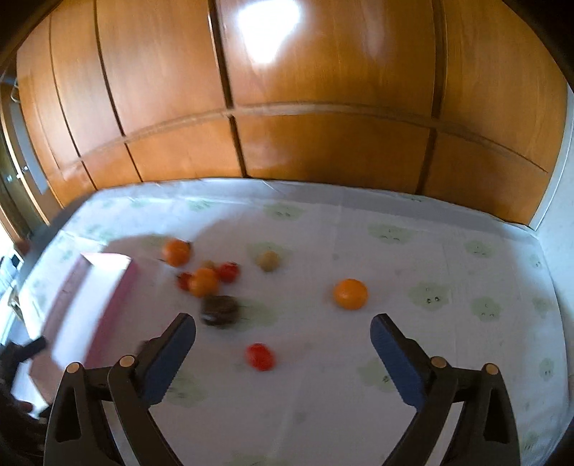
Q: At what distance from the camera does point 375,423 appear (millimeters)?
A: The distance between the lens and point 375,423 is 154 millimeters.
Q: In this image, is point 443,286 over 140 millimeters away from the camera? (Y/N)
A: Y.
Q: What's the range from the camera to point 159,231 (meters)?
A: The z-distance from the camera to point 159,231 is 0.376 meters.
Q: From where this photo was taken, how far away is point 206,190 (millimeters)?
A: From where the picture was taken, point 206,190 is about 449 millimeters away.
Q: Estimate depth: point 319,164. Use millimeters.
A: Relative to the camera, point 319,164 sits at a depth of 410 millimeters.
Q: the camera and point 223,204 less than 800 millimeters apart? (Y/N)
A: Y.
